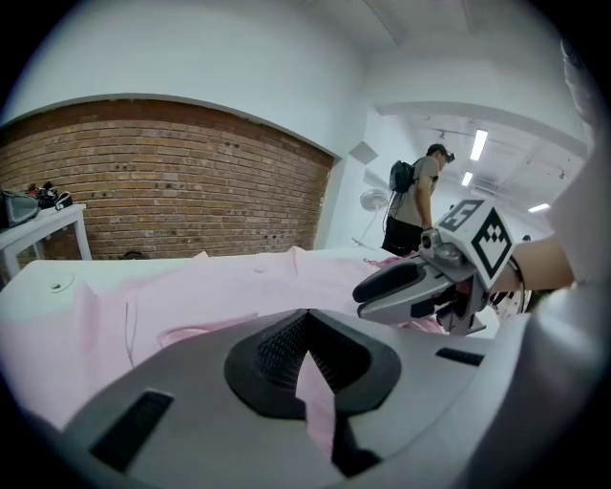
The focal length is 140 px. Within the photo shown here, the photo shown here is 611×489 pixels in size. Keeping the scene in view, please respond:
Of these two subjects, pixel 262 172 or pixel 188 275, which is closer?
pixel 188 275

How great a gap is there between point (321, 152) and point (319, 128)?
286 mm

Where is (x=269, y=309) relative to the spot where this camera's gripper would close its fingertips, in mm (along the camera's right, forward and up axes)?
(-57, 73, -43)

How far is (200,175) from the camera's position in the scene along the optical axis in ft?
2.783

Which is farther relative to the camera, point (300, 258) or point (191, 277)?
point (300, 258)

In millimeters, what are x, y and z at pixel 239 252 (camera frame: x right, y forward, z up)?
(-622, 1274, -119)

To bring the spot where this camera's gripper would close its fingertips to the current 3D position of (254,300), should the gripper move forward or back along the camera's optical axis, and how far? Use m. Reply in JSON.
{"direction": "forward", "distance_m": 0.083}

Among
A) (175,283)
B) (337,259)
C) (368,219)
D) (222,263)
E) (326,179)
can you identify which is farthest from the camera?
(368,219)

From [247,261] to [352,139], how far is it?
1648 mm

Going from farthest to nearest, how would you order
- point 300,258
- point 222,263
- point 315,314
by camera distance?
point 300,258 > point 222,263 > point 315,314

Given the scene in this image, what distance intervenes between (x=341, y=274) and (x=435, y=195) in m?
6.325

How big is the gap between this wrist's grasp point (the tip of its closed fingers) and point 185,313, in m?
0.159

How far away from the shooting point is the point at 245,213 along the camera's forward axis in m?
1.185

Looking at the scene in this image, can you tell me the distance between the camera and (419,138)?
8.552ft

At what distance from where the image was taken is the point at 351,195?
167.9 cm

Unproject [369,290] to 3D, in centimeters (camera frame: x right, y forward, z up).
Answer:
(8.8, 18.3, -7.0)

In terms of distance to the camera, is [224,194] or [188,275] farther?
[224,194]

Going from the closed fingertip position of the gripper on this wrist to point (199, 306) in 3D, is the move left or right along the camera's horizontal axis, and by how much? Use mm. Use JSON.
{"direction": "left", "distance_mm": 145}

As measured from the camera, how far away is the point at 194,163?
31.22 inches

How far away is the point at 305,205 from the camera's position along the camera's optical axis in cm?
156.9

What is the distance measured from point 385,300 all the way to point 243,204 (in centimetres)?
123.3

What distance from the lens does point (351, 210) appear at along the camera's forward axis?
5.863ft

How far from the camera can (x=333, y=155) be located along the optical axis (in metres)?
1.432

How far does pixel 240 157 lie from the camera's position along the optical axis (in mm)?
977

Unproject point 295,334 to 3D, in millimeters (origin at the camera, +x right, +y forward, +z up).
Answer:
(-7, 85, -62)

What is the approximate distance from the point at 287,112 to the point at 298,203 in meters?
0.860

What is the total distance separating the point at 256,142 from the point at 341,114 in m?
0.969
